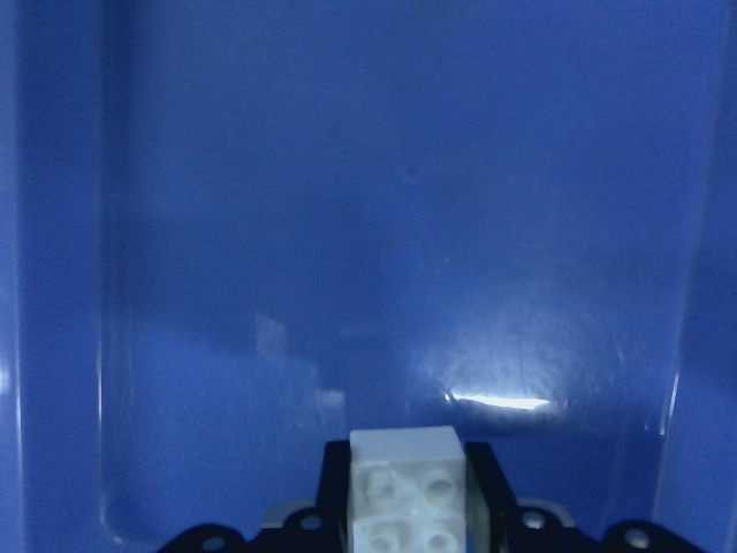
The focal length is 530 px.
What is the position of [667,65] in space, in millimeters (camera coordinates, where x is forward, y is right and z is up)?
(193, 107, 78)

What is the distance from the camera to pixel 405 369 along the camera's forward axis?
0.205m

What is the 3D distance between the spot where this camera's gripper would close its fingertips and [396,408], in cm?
4.8

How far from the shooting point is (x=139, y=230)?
194mm

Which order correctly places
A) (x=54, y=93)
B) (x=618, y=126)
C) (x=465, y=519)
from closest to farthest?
(x=465, y=519), (x=54, y=93), (x=618, y=126)

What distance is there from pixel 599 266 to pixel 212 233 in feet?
0.476

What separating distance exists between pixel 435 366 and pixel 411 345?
1.3 centimetres

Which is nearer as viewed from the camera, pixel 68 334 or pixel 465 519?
pixel 465 519

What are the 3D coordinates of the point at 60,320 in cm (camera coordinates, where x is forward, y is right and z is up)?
(18.0, -10.5, -1.4)

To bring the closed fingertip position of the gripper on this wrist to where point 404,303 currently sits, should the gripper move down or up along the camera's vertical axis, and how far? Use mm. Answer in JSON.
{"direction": "up", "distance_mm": 48}

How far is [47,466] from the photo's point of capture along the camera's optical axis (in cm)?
18.1

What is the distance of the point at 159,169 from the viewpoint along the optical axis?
0.191m

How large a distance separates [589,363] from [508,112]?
10.1 cm

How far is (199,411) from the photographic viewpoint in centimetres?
20.4

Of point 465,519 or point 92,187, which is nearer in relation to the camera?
point 465,519

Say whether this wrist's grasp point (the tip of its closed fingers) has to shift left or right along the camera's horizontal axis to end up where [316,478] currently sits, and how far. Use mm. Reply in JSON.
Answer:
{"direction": "left", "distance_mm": 34}

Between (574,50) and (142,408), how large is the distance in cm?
20.7

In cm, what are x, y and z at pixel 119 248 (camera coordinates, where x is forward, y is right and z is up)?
(19.4, -9.2, 1.1)

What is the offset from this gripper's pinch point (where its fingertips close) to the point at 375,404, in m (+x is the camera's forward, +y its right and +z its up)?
(0.047, -0.011, 0.009)

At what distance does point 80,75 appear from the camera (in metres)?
0.178

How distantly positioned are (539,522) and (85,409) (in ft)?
0.533

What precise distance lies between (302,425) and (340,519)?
90mm

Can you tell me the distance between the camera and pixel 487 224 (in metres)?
0.198

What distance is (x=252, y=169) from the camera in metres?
0.192

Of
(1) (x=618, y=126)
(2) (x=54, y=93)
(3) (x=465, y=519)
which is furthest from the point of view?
(1) (x=618, y=126)

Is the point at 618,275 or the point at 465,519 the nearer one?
the point at 465,519

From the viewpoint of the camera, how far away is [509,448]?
212 mm
